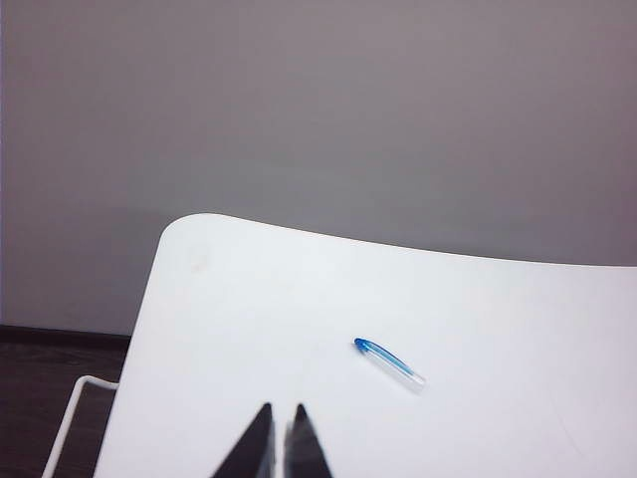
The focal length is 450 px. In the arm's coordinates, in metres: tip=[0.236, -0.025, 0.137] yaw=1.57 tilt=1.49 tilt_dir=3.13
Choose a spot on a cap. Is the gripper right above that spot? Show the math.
Cap: at (388, 362)
Going straight down, the gripper lands: below the picture
Offset right in the picture ≈ 0.091 m
Offset up in the picture ≈ 0.195 m
Picture right, in the arm's axes = (cos(yaw), sin(yaw)) = (cos(1.57), sin(1.57)) = (0.001, 1.000)
Picture up, in the arm's axes = (-sin(yaw), cos(yaw)) = (-1.000, 0.001)
Move = offset right × picture right + offset up × picture up = 0.091 × (0.001, 1.000) + 0.195 × (-1.000, 0.001) = (-0.195, 0.091) m
Goal = tip + move = (0.236, -0.025) + (-0.195, 0.091) = (0.041, 0.066) m
Distance to move = √((-0.195)² + 0.091²) = 0.215 m
Lined up (within 0.02 m)? 0.215 ≥ 0.02, so no
